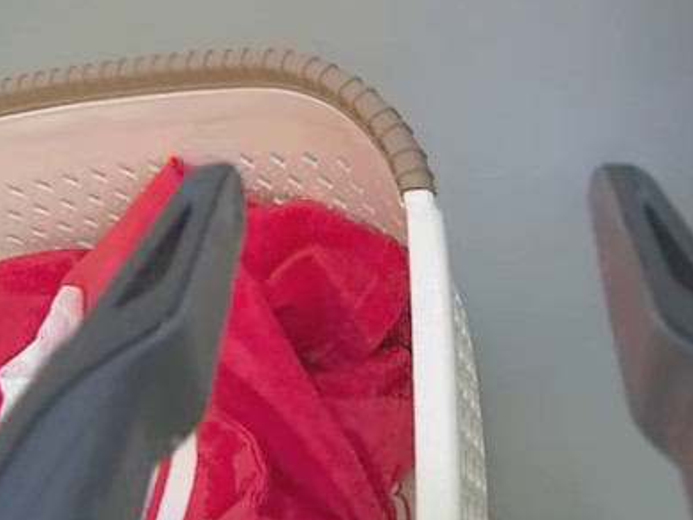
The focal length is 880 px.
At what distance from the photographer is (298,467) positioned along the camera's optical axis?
280 mm

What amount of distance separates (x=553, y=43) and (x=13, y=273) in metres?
0.252

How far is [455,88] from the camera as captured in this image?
1.299 ft

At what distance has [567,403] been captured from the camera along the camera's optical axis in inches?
13.20

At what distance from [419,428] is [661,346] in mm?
117

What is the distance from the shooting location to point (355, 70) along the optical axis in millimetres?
418

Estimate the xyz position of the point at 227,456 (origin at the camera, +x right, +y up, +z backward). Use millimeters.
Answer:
(-35, -57, -271)

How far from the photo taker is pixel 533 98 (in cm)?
38.1

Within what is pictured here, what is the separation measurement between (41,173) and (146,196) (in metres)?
0.043

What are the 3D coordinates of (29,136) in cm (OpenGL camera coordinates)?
(-11.2, 4.4, -30.9)

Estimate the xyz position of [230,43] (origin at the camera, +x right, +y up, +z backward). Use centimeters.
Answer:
(-6.1, 11.3, -44.9)

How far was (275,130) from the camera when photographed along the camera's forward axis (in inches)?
11.29

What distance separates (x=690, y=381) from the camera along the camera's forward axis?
0.081m

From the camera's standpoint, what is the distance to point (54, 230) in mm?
364

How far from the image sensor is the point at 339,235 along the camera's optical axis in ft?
1.040
